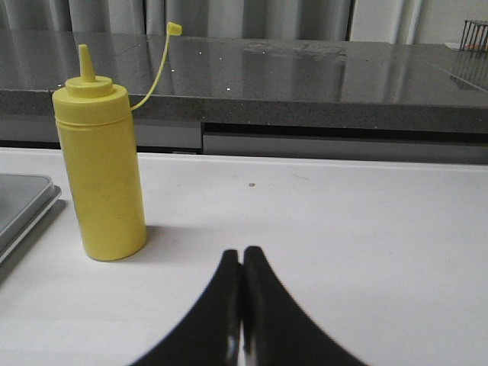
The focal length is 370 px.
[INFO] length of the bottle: 7.8 in
